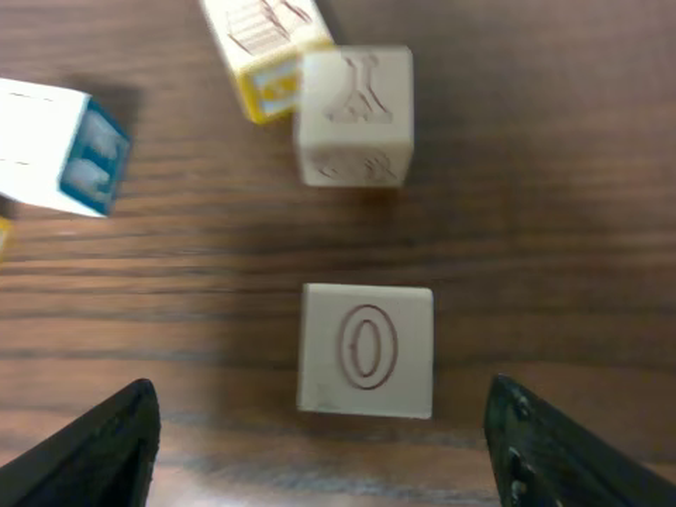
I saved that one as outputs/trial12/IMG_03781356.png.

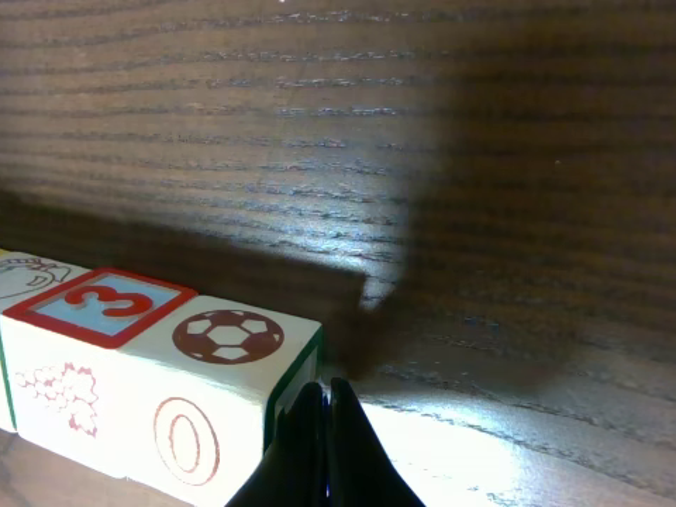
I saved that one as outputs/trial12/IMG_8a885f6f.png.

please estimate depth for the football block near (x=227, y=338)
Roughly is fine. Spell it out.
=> nine centimetres
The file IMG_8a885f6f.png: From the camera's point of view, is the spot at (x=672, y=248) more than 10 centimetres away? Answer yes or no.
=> no
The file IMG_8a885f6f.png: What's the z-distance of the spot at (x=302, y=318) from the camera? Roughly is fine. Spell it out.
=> ten centimetres
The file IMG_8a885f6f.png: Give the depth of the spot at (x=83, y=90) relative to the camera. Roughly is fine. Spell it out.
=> ten centimetres
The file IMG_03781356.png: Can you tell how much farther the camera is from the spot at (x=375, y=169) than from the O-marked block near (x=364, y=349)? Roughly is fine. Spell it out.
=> three centimetres
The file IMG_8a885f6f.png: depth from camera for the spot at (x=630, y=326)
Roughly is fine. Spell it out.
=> eight centimetres
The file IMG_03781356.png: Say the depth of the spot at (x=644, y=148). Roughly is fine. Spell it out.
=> fifteen centimetres
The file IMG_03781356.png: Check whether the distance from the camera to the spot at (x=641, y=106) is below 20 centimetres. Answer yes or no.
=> yes
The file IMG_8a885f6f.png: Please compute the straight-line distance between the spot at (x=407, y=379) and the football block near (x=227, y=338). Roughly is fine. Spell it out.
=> four centimetres
